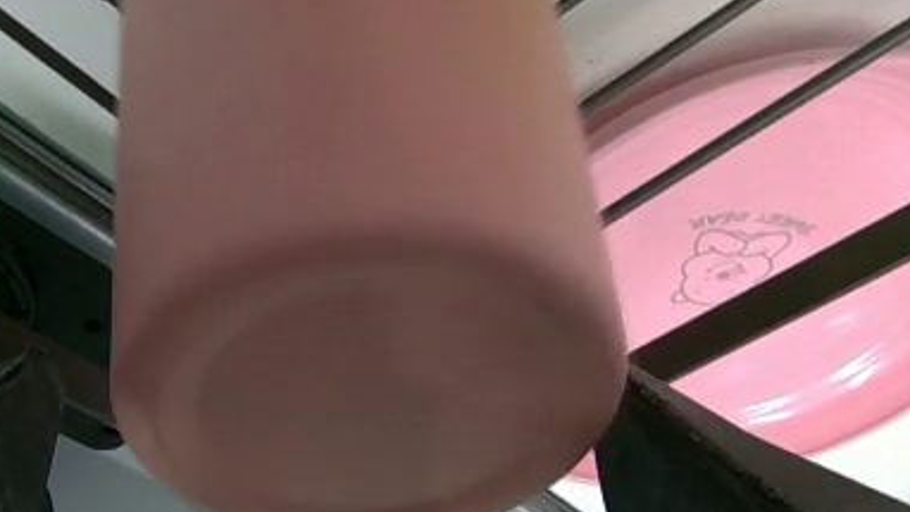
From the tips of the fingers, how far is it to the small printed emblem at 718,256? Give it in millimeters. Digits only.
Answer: 208
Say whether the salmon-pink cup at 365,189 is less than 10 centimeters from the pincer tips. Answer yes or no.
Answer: Yes
